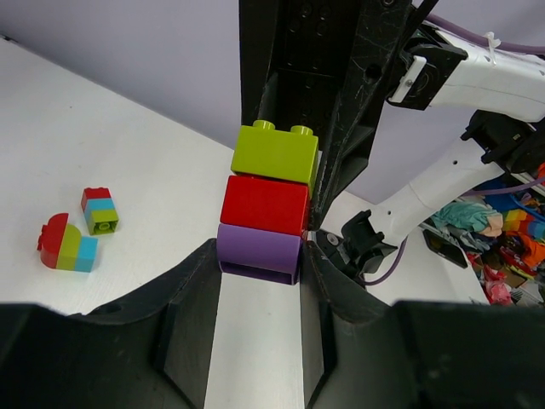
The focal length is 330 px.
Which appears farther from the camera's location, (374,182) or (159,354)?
(374,182)

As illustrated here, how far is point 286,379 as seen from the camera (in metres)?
0.46

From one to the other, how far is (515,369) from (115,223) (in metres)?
0.48

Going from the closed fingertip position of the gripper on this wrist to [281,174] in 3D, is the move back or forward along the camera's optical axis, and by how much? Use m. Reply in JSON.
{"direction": "back", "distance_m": 0.022}

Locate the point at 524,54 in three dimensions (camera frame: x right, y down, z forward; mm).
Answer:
(258, -157, 333)

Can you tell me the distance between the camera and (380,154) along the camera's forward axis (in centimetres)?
80.6

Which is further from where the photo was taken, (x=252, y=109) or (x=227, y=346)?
(x=227, y=346)

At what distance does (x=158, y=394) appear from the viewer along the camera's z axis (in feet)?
0.24

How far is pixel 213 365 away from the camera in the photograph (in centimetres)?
41.9

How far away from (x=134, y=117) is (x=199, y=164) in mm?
157

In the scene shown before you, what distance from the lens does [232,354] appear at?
44.0cm

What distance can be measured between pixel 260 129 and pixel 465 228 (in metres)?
2.61

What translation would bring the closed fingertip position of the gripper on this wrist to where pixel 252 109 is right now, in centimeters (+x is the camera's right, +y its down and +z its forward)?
(-0.3, -6.7, 1.8)

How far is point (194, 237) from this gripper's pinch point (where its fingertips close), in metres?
0.40

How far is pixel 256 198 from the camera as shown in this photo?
0.13 m

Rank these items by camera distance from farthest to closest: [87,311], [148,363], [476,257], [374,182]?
[476,257], [374,182], [87,311], [148,363]

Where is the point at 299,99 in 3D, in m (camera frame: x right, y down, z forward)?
(0.018, -0.066, 0.198)

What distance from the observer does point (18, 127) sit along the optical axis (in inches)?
19.45

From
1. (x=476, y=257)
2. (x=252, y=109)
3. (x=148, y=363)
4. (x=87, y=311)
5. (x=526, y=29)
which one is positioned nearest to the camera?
(x=148, y=363)

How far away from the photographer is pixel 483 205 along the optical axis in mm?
2332

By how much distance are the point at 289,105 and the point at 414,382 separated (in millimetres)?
185

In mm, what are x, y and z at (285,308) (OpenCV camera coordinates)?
(27, 159, 537)

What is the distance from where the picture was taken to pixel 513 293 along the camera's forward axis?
8.857 ft

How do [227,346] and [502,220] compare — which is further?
[502,220]

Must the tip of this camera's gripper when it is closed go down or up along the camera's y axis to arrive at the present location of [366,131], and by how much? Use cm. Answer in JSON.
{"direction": "up", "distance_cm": 6.2}

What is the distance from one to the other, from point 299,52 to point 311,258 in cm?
12.2

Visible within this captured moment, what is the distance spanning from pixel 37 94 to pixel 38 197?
228 mm
